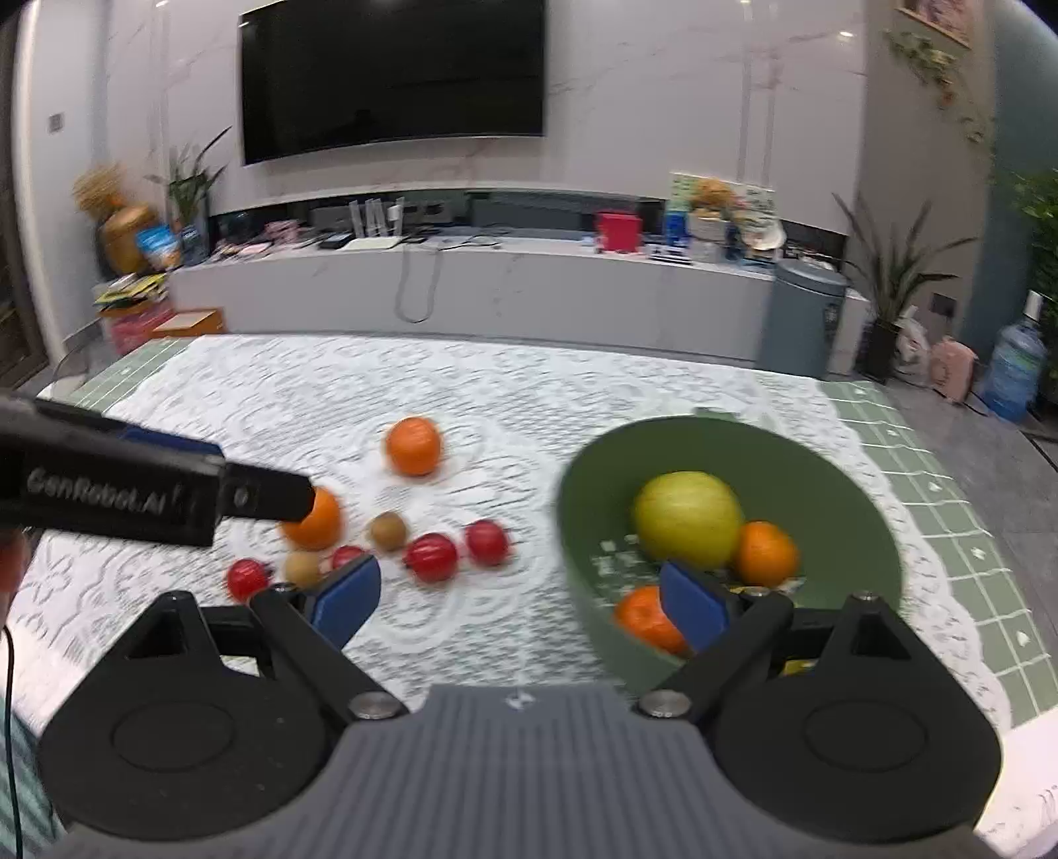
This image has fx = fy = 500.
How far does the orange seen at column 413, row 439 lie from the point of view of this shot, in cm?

37.1

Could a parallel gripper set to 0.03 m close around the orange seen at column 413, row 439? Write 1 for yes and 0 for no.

0

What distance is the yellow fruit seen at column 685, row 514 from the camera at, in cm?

27.6

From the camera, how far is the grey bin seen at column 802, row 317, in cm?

126.5

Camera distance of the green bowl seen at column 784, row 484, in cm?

29.5

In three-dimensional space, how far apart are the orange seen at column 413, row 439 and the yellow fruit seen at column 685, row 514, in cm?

20.5

